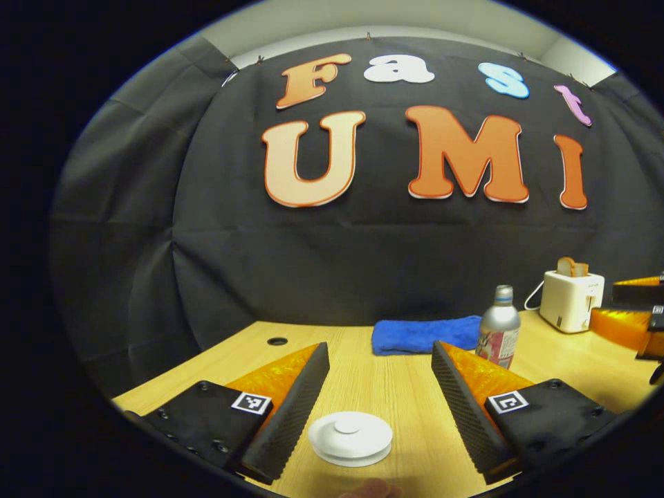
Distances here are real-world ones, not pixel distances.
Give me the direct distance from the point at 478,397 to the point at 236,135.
35.2 inches
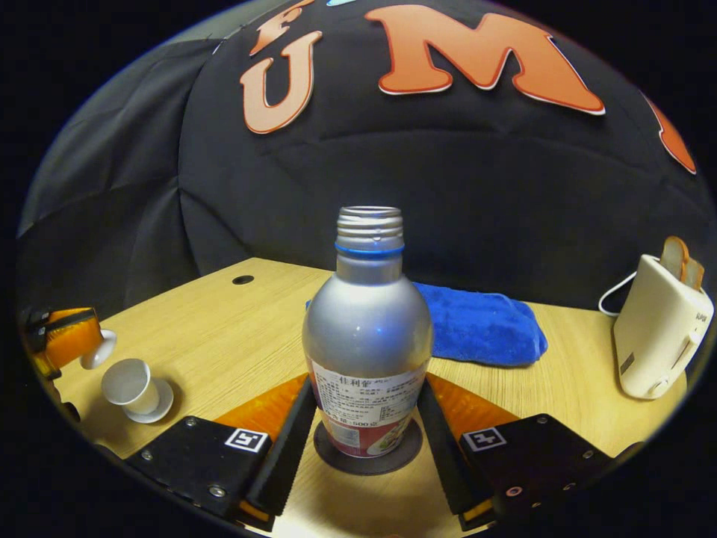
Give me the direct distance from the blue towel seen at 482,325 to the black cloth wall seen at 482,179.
8.2 inches
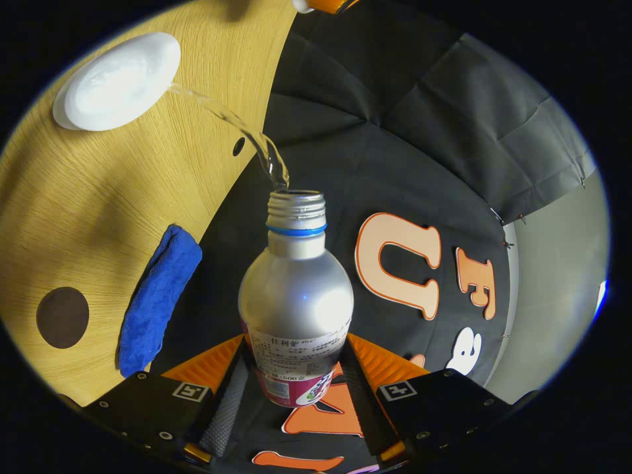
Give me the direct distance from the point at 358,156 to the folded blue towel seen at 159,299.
25.7 inches
